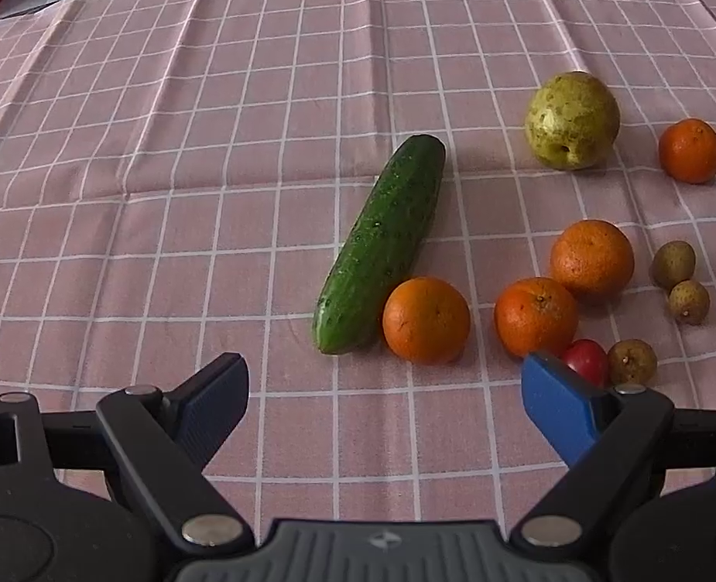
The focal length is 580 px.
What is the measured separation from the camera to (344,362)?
311mm

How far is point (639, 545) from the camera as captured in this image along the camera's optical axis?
0.185 feet

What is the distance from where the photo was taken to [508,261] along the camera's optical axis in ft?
1.100

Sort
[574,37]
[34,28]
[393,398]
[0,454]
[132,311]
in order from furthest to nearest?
[34,28], [574,37], [132,311], [393,398], [0,454]

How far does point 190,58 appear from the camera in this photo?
47.5 cm

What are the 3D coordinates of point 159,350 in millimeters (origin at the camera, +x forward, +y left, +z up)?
(324, 116, -36)

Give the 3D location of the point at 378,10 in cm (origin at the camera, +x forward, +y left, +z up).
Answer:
(48.4, -1.7, 25.5)

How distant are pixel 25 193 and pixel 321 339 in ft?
0.940

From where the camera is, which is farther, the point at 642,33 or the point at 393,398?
the point at 642,33

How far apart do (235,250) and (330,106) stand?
141 mm

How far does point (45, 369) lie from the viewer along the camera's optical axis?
322mm

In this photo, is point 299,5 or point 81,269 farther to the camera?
point 299,5

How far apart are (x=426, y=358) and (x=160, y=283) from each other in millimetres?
174

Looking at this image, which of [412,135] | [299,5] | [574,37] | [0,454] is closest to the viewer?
[0,454]

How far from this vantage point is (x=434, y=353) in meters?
0.285

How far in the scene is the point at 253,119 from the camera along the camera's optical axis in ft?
1.373

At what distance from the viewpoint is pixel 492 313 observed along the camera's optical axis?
31.7cm

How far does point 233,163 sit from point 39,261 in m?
0.158

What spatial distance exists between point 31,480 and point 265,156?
0.345 meters

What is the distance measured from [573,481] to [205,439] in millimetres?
81

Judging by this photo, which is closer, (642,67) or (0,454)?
(0,454)

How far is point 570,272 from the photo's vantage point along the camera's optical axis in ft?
0.969

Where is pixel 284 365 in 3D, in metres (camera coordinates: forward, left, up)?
(0.313, 0.040, -0.041)
